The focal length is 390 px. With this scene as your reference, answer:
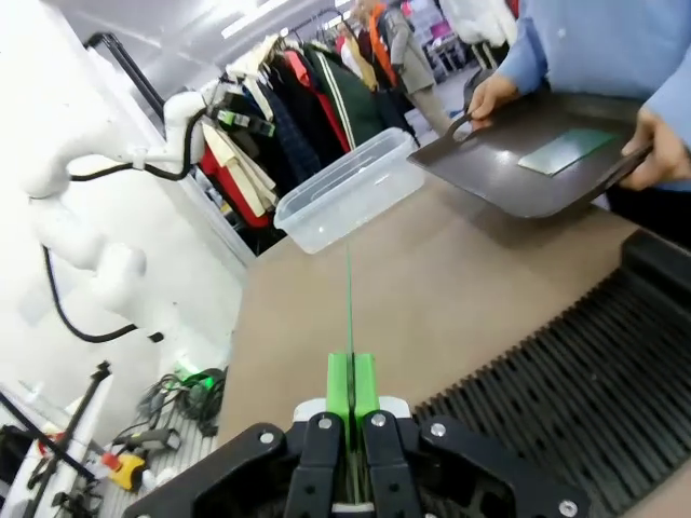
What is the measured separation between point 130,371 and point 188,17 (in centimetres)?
346.4

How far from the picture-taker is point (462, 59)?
20.156ft

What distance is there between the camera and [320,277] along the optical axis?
28.02 inches

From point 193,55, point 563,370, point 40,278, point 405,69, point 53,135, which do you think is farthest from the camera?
point 193,55

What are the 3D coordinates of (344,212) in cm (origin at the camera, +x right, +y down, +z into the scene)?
(-0.3, -11.0, 76.3)

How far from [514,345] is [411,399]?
0.373 feet

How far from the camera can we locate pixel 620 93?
393 millimetres

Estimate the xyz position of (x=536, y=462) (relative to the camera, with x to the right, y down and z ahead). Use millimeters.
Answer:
(132, 136, 227)

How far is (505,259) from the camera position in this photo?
17.95 inches

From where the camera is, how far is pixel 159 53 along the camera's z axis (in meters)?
3.594

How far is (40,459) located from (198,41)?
4864 mm

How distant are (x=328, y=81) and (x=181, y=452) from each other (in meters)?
1.645

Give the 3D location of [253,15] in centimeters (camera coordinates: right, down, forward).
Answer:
(-127.5, -344.7, 445.5)

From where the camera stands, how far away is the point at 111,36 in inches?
66.81

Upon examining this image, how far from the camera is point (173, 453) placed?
75.3 cm

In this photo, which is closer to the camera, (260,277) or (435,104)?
(260,277)

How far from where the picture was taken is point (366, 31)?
306.3 centimetres

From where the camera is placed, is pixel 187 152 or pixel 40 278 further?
pixel 40 278

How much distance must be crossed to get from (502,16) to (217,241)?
2.054 meters

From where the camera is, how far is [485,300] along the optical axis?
1.384 ft

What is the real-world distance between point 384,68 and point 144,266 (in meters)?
2.876

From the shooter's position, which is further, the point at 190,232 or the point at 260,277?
the point at 190,232

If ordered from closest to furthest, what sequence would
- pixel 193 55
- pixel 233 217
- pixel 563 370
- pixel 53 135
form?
pixel 563 370 < pixel 53 135 < pixel 233 217 < pixel 193 55
